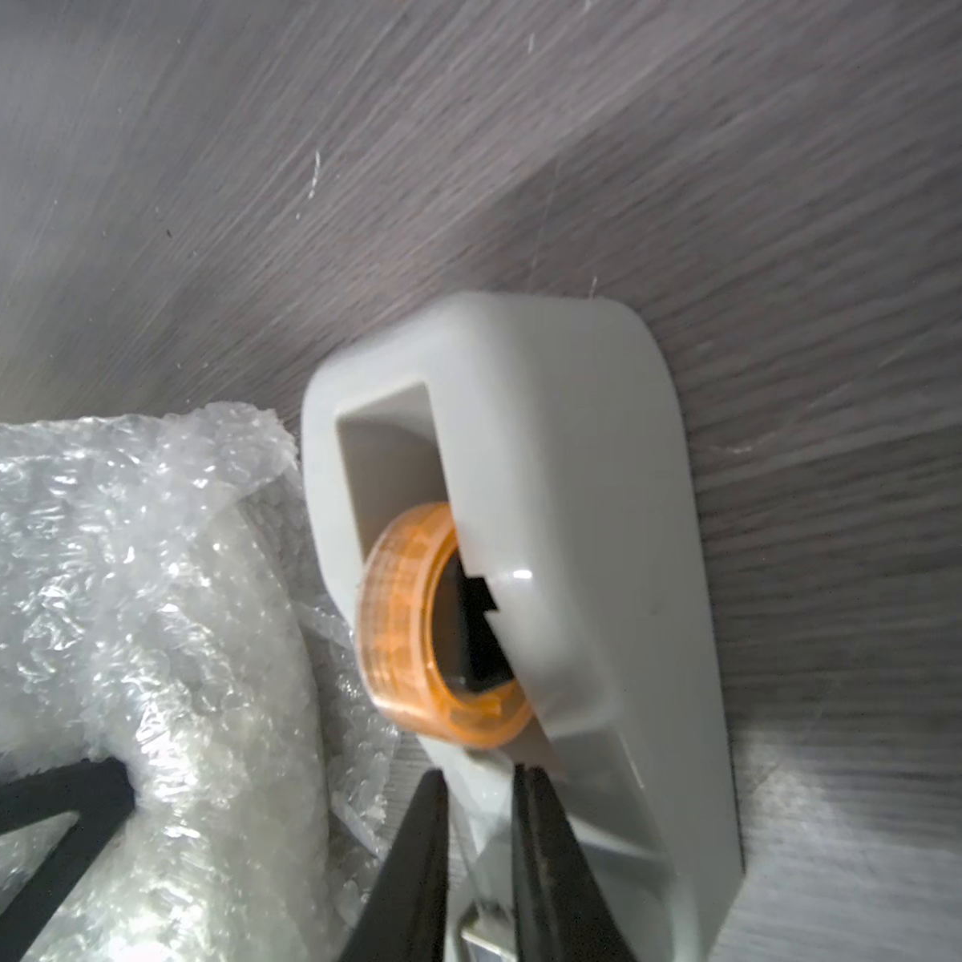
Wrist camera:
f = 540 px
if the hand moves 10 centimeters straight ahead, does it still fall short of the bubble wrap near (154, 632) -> No
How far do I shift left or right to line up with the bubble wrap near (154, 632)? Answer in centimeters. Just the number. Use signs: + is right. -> -9.5
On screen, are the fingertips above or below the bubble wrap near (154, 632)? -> Below
